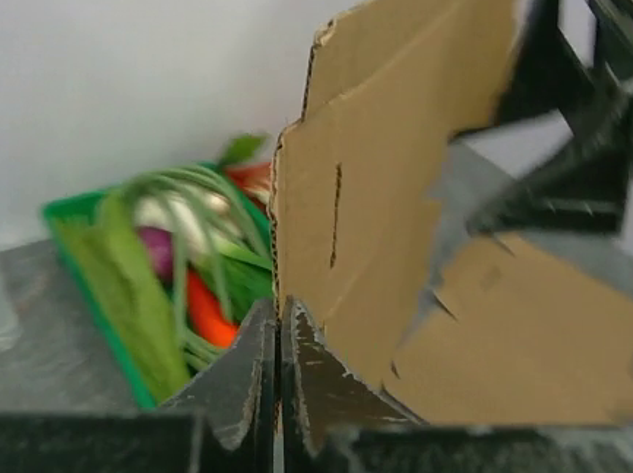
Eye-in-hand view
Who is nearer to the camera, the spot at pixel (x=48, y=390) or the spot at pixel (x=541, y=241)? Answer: the spot at pixel (x=48, y=390)
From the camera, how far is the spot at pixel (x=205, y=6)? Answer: 0.732 m
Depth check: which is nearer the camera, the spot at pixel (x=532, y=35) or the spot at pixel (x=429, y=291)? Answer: the spot at pixel (x=532, y=35)
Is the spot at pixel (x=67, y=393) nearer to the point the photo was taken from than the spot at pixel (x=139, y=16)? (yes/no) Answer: yes
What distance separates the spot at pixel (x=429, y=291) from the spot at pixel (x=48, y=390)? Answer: 0.469 m
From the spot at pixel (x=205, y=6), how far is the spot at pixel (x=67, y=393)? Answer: 0.499 m
